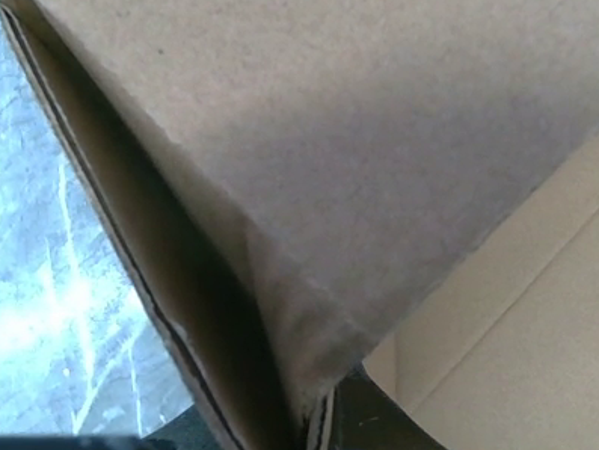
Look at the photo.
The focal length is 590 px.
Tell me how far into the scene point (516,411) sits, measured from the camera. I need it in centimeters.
22.6 cm
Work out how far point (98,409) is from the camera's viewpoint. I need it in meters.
0.283 m
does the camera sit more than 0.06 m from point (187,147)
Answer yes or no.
yes
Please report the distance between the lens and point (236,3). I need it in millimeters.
88 mm
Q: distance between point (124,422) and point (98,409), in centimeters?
1.3 cm
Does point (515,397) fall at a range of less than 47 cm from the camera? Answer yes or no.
yes
